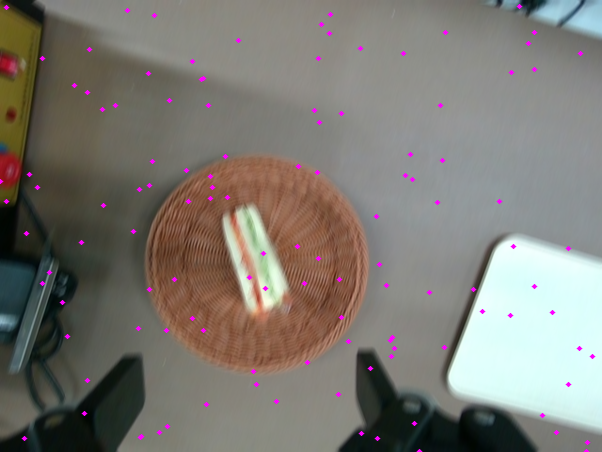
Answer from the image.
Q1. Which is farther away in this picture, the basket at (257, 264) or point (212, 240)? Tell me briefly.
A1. Point (212, 240), by depth.

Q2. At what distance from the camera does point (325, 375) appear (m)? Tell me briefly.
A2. It's roughly 0.567 m from the lens.

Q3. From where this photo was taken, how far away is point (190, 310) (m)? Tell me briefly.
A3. Depth: 0.515 m.

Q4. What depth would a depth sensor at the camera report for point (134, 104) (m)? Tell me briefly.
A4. Depth: 0.497 m.

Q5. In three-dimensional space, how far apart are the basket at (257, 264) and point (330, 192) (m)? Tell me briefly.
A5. It's about 0.131 m.

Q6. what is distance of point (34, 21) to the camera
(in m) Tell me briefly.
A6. Approximately 0.458 m.

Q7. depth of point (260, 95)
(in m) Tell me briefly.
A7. It's about 0.504 m away.

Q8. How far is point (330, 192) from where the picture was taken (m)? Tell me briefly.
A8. Its depth is about 0.470 m.

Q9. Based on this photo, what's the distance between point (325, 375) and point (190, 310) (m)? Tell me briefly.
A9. Somewhere around 0.231 m.

